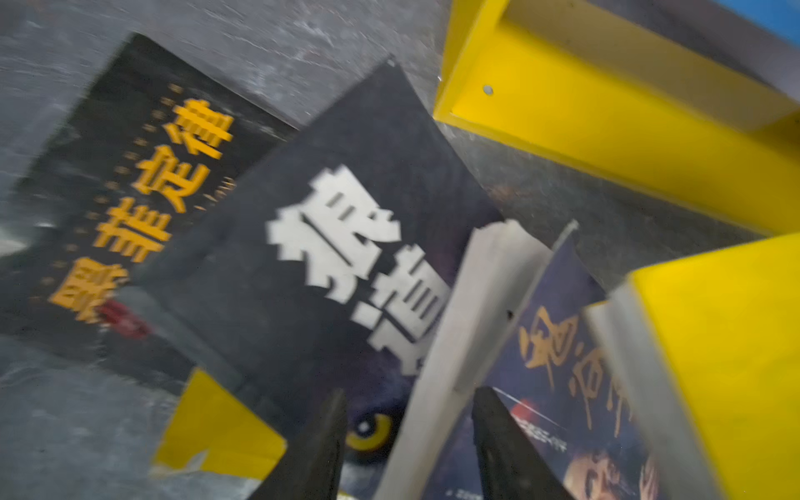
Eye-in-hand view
- What lateral correction lines the TCP up with the dark book at 298,292? No need to be exact. Don't use digits.
- five centimetres left
- If the hand keeps moving straight where it points, how far until the fingertips are level with the dark book at 298,292? No need to be exact. Don't use digits.
- four centimetres
